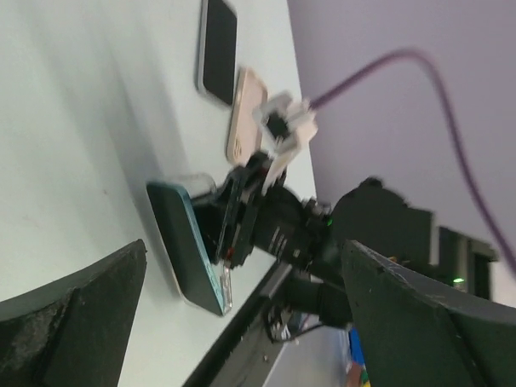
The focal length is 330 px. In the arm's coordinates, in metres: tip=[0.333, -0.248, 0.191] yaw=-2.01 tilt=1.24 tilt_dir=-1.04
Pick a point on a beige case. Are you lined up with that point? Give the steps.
Beige case: pixel (252, 93)
Going straight down, the gripper lands at: (34, 234)
Gap right in the image ≈ 0.314 m
Gap up in the image ≈ 0.199 m
Image right, in the arm's axes = (cos(yaw), sin(yaw)) = (cos(-2.01), sin(-2.01)) = (-0.425, -0.905)
Image up, in the arm's axes = (-sin(yaw), cos(yaw)) = (0.905, -0.425)
Move = gap right · image right + gap up · image up = 0.314 · (-0.425, -0.905) + 0.199 · (0.905, -0.425) = (0.047, -0.369) m
New position = tip + move = (0.333, -0.248) + (0.047, -0.369) = (0.380, -0.617) m
Distance to move = √(0.047² + (-0.369)²) = 0.372 m
Lined up (within 0.02 m)? 0.372 ≥ 0.02, so no
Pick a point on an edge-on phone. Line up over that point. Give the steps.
Edge-on phone: pixel (220, 21)
Going straight down, the gripper lands at: (34, 234)
Gap right in the image ≈ 0.224 m
Gap up in the image ≈ 0.267 m
Image right, in the arm's axes = (cos(yaw), sin(yaw)) = (cos(-2.01), sin(-2.01)) = (-0.425, -0.905)
Image up, in the arm's axes = (-sin(yaw), cos(yaw)) = (0.905, -0.425)
Move = gap right · image right + gap up · image up = 0.224 · (-0.425, -0.905) + 0.267 · (0.905, -0.425) = (0.146, -0.316) m
New position = tip + move = (0.333, -0.248) + (0.146, -0.316) = (0.479, -0.564) m
Distance to move = √(0.146² + (-0.316)²) = 0.348 m
Already lined up (within 0.02 m)? 0.348 ≥ 0.02, so no
